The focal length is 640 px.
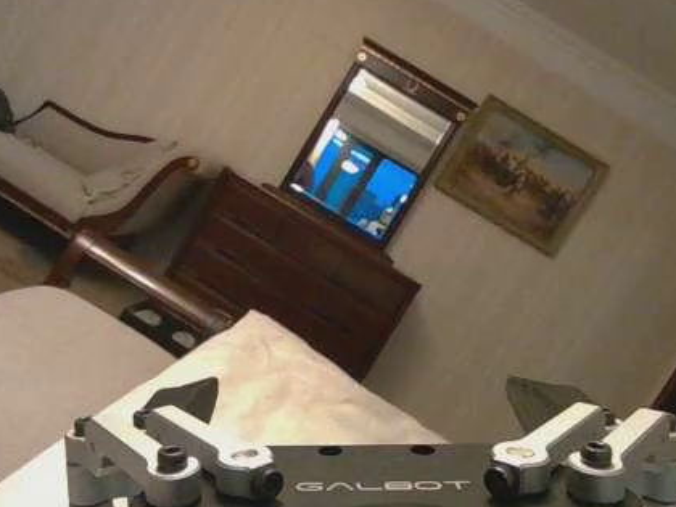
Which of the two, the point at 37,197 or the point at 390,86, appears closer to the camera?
the point at 37,197

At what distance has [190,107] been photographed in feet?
11.668

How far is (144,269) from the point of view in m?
1.724

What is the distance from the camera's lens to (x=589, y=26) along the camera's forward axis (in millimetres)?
3267

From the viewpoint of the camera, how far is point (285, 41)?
352.4 centimetres

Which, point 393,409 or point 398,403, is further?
point 398,403

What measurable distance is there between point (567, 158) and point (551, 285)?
2.357 feet

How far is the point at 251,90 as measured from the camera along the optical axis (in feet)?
11.636

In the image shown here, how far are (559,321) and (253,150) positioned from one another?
1978 millimetres

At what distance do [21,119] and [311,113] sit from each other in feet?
5.305

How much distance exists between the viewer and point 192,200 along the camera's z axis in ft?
10.912

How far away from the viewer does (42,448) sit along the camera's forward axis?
0.980 m

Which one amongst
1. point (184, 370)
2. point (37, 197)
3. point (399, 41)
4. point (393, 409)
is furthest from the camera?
point (399, 41)

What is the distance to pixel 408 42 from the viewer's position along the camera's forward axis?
11.535 feet

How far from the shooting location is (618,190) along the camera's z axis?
11.703ft

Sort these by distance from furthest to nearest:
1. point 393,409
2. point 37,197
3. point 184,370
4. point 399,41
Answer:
point 399,41
point 37,197
point 393,409
point 184,370

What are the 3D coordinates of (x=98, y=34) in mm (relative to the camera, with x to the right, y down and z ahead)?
(-1343, -1232, 3533)

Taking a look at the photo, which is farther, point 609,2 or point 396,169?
point 396,169

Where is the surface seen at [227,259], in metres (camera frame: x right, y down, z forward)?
(-0.543, 0.032, 3.142)

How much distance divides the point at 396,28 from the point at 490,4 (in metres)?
0.530

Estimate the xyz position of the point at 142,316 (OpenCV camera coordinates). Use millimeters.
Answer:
(-907, 292, 2948)

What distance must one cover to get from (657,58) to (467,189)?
3.754 ft

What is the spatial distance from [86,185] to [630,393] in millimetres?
3152
